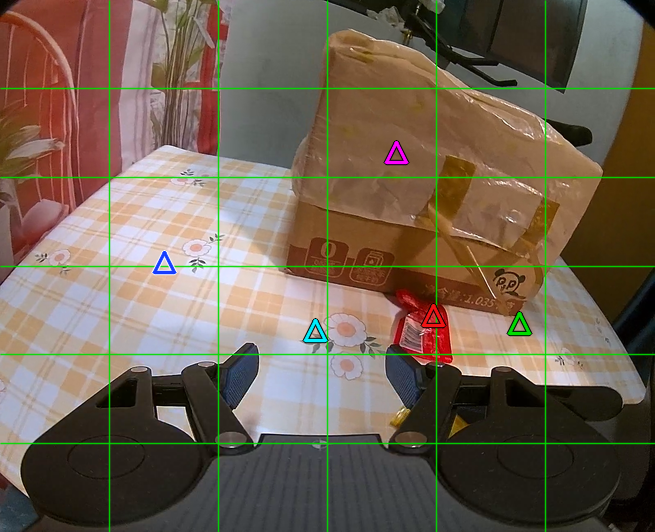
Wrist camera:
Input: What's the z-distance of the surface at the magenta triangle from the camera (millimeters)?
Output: 214 mm from the camera.
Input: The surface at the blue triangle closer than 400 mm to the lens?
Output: Yes.
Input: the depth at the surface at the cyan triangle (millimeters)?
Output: 261 mm from the camera.
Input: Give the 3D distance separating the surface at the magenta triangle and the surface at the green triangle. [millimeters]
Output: Looks like 272 mm.
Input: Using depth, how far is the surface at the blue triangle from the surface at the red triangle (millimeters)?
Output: roughly 274 mm
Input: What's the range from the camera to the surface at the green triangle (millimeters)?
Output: Somewhere near 325 mm.
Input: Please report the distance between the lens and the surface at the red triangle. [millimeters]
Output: Roughly 289 mm from the viewpoint.
